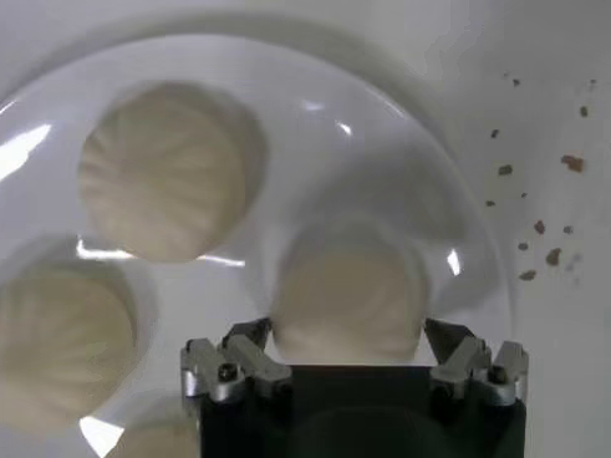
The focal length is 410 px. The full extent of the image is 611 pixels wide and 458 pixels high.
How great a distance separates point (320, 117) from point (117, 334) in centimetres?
15.3

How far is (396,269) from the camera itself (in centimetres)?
23.8

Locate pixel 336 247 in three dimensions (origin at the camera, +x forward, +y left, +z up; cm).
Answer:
(23.1, -1.8, -1.0)

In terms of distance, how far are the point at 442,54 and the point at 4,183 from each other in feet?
0.801

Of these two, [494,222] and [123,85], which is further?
[494,222]

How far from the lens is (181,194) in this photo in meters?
0.188

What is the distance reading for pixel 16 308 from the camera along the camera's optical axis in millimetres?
198

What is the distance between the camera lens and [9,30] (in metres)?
0.225

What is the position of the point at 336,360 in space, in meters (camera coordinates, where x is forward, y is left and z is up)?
(0.221, -0.017, -0.071)

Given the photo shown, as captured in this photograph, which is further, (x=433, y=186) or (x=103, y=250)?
(x=103, y=250)

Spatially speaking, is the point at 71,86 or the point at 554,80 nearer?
the point at 71,86

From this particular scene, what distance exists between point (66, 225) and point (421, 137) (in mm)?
197

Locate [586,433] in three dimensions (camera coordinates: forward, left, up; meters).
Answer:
(0.252, -0.184, -0.133)

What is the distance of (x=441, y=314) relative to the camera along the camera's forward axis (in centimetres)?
23.2

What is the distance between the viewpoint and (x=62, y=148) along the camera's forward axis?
0.218 metres

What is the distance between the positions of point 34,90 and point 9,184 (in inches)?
2.04

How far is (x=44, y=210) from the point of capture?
0.227 metres

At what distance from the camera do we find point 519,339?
0.245 m

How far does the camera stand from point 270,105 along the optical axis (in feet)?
0.697

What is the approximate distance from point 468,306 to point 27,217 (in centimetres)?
24.6

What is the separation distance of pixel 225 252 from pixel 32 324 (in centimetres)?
9.6
